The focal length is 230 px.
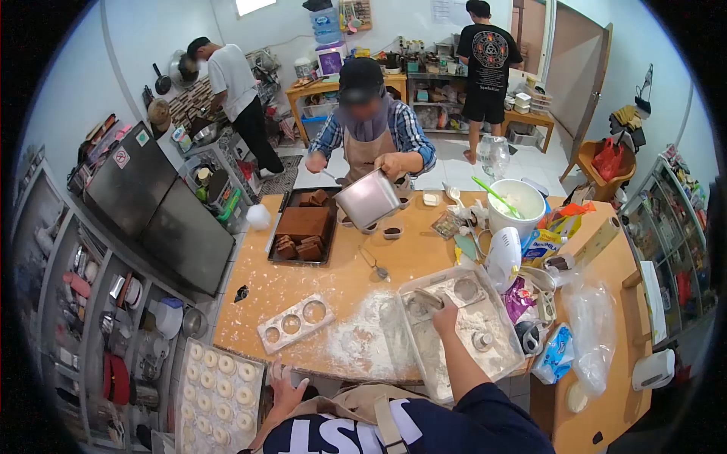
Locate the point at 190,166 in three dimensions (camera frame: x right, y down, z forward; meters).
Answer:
(-1.443, -0.564, 1.412)

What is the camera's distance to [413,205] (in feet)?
2.923

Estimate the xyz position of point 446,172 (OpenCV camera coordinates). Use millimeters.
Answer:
(695, -566, 1968)

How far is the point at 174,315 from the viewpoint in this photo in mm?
1258

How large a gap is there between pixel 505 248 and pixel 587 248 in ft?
1.220

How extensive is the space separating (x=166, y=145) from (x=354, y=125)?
5.518 ft

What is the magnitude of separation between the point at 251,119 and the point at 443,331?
6.863 ft

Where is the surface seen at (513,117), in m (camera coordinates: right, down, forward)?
(1.492, -1.227, 1.839)

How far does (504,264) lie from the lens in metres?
0.566

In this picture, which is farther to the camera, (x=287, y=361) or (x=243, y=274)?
(x=243, y=274)

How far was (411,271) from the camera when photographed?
74.9cm

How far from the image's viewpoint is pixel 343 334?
651 mm

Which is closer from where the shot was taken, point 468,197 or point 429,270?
point 429,270

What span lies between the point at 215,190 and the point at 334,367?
1.632 meters

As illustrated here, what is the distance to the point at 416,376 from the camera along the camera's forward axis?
560 mm

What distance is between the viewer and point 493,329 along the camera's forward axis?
587 mm

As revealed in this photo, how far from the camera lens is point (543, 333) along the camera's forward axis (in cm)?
53.5

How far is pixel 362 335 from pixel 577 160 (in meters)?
2.582

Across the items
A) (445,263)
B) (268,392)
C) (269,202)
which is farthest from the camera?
(269,202)

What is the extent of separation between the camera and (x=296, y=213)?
2.867ft

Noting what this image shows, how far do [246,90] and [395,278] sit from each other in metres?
1.793

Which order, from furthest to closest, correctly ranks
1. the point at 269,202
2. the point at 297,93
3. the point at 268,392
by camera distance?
the point at 297,93
the point at 269,202
the point at 268,392
